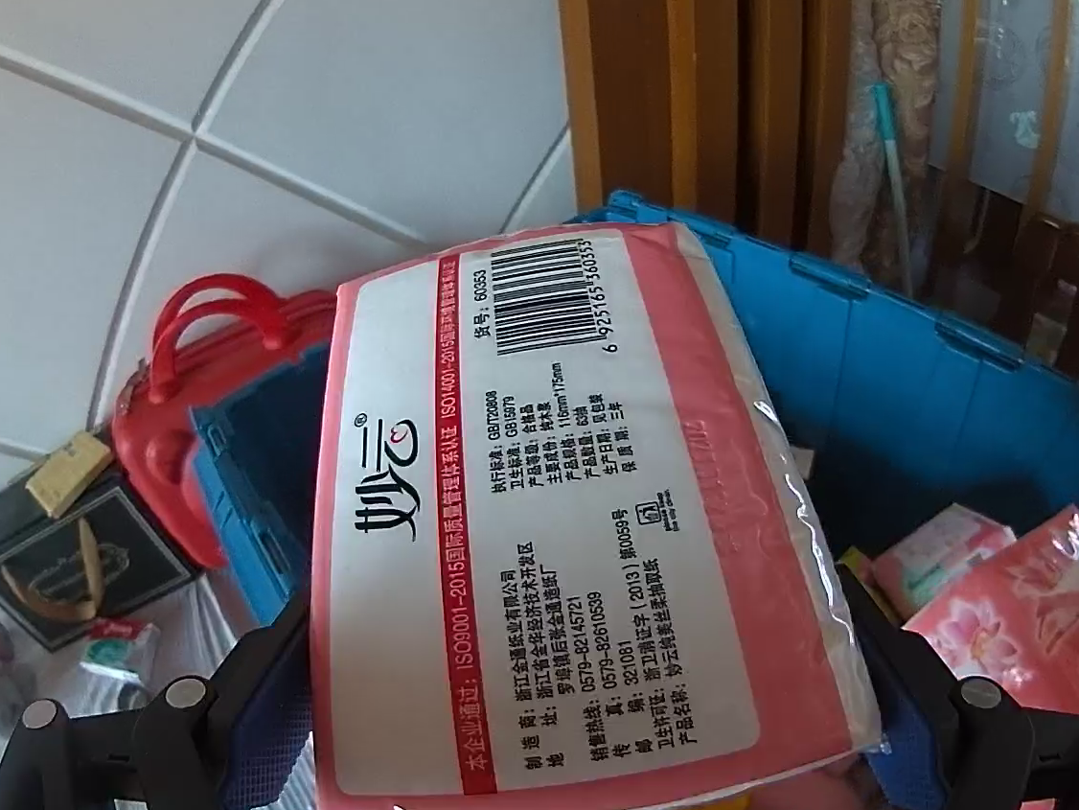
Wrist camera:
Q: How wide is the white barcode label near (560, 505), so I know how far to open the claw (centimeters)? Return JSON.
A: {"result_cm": 3.5}
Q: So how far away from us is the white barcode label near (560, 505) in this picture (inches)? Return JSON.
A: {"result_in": 3.4}
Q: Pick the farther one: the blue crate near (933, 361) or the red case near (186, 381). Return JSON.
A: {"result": "red case"}
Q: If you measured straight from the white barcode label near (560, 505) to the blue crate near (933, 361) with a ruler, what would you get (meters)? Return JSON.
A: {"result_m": 0.356}
